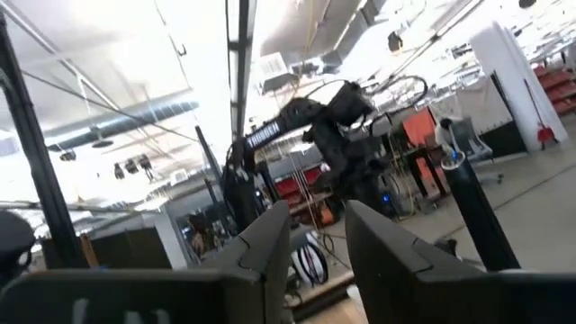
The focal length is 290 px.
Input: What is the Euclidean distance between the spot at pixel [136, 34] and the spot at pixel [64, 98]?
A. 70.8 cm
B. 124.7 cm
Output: B. 124.7 cm
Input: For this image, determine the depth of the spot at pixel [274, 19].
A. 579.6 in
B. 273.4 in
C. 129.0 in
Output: C. 129.0 in
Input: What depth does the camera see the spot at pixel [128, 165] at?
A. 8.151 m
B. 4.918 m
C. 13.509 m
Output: B. 4.918 m
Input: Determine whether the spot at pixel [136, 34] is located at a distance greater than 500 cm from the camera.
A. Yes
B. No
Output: B. No
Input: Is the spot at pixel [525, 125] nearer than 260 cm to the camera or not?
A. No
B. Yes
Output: A. No
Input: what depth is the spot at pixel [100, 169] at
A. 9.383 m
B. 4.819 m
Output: B. 4.819 m
